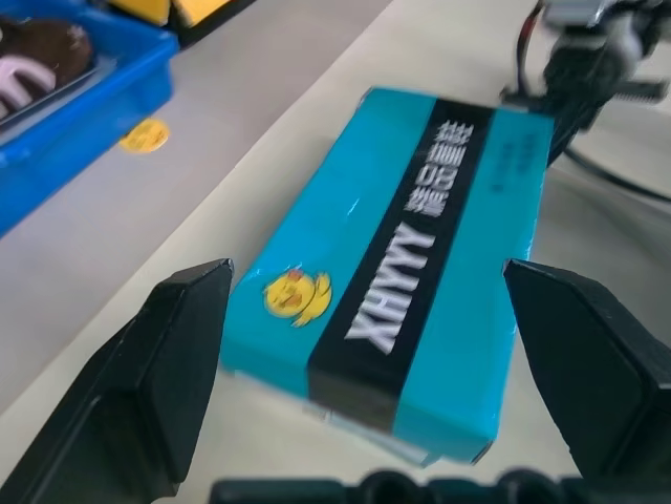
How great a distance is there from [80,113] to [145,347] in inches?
12.99

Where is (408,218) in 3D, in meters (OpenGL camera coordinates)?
(0.040, 0.019, -0.230)

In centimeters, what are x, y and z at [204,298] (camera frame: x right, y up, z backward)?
(-2.6, -0.9, -8.4)

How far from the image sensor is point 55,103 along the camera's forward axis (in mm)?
329

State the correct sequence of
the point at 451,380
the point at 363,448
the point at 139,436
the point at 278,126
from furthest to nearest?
the point at 278,126 > the point at 363,448 > the point at 451,380 > the point at 139,436

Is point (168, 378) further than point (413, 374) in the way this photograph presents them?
No

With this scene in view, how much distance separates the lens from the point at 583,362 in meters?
0.07

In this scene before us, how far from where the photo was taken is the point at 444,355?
18.4 cm

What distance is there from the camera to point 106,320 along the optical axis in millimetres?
272

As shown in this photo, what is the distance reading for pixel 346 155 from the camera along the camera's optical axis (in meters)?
0.26

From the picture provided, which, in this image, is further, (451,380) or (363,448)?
(363,448)

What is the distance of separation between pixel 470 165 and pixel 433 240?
0.215 ft

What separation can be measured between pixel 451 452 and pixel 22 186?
0.34 m

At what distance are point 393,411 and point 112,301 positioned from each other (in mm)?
205

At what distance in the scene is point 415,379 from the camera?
0.588 feet

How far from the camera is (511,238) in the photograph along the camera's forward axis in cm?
22.2

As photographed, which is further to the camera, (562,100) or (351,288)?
(562,100)

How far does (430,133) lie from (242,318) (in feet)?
0.56

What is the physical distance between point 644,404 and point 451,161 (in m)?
0.21

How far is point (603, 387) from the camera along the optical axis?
0.222 ft

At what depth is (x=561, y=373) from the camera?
0.08m

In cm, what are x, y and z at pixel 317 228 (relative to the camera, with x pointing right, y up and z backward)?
(-1.0, 1.4, -22.6)

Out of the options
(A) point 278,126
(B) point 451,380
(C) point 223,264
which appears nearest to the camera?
(C) point 223,264
